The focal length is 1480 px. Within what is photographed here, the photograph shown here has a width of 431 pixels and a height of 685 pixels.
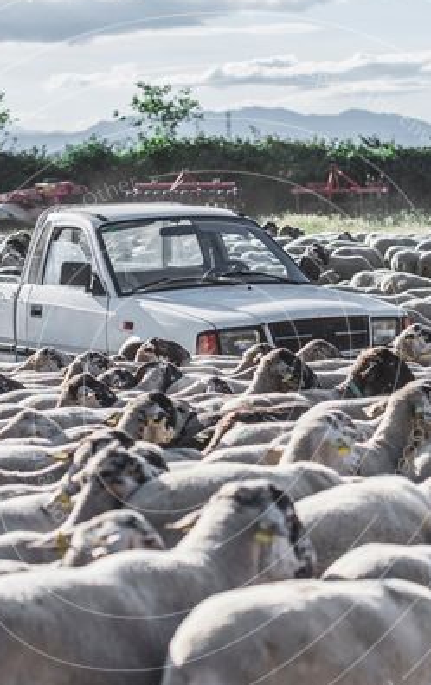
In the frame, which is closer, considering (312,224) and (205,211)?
(205,211)

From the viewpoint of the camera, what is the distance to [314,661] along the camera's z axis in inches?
217

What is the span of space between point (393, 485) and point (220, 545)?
175 centimetres

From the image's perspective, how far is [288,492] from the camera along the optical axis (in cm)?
771

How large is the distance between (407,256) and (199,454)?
21185mm

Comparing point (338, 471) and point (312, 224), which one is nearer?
point (338, 471)

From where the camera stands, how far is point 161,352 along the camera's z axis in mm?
13538

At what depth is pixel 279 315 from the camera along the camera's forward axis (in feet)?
45.7

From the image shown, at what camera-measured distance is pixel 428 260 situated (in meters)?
30.2

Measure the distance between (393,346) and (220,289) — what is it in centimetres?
179

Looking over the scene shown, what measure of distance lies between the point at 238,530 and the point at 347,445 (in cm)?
263

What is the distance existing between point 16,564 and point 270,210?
162 feet

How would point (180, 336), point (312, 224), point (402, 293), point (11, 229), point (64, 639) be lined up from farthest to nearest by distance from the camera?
point (11, 229) > point (312, 224) > point (402, 293) > point (180, 336) > point (64, 639)

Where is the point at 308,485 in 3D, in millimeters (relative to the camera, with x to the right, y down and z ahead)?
(532, 812, 8373)

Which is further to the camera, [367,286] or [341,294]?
[367,286]

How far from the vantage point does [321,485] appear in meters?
8.40

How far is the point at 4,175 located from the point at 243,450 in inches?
2405

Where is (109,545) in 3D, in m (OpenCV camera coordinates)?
(-0.48, 0.93, 6.69)

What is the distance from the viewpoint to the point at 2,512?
7.99 meters

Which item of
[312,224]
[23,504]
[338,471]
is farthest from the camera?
[312,224]

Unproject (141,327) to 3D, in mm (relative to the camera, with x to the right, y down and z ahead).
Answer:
(-721, -141, 14309)

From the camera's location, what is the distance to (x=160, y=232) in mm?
14849

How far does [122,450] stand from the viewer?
315 inches
